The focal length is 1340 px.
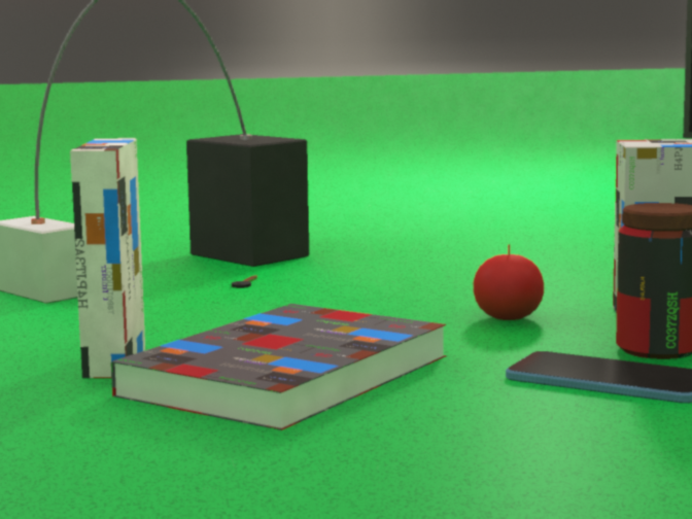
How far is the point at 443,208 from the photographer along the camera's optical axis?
2.001 meters

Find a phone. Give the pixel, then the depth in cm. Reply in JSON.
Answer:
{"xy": [612, 376], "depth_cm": 105.9}

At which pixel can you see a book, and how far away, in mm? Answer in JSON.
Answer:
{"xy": [278, 365], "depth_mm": 1027}

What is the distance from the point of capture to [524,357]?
44.01 inches

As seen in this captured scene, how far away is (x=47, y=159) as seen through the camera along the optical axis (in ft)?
9.072

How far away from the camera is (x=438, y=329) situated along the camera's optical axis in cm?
114.4

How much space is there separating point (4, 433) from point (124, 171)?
25.0 cm

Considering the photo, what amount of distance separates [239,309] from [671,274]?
44.4 centimetres

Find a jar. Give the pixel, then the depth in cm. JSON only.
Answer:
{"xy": [660, 280], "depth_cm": 112.2}

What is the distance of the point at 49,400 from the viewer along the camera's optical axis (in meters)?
1.042

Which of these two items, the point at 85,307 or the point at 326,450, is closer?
the point at 326,450

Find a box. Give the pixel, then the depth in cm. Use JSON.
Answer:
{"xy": [107, 253], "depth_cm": 108.1}

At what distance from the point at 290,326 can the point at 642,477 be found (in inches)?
15.09

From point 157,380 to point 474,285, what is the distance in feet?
1.241

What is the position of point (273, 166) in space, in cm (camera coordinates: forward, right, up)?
(157.0, -8.5, 10.9)

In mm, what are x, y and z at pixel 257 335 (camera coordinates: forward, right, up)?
(1122, -74, -63)

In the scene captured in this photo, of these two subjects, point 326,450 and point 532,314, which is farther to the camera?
point 532,314

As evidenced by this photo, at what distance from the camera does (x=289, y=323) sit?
3.807ft

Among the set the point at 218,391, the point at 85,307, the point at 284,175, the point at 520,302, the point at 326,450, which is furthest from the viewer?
the point at 284,175

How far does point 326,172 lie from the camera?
2461mm

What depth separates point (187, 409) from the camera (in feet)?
3.312
